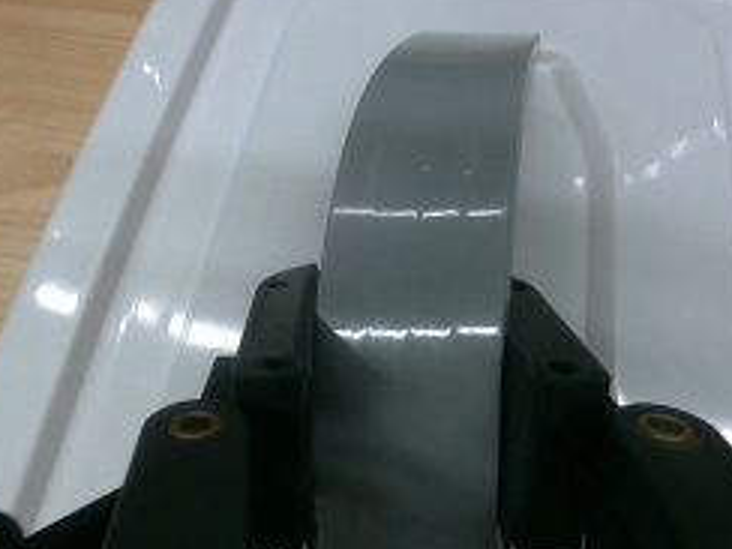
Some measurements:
* **measured depth of pixel (238, 154):** 0.153 metres
* **pixel (475, 394) depth estimate:** 0.082 metres
* **sensor-to-grey handle near (433, 160) distance:** 0.094 metres
* **distance from the lid near (139, 160) to the grey handle near (433, 160):** 0.087 metres
